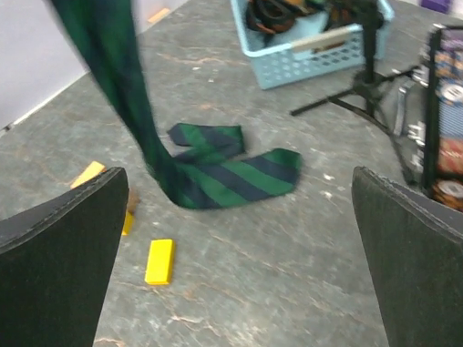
Reading the image line by line, starting at the top like a page of text, which of the yellow block near (163, 246) or the dark green-and-navy plaid fabric necktie comes later?
the yellow block
In a Cartesian frame with y pointing up over the image, would subtracting the y of the dark green-and-navy plaid fabric necktie from the y of the yellow block near (163, 246) give a negative or positive number?
negative
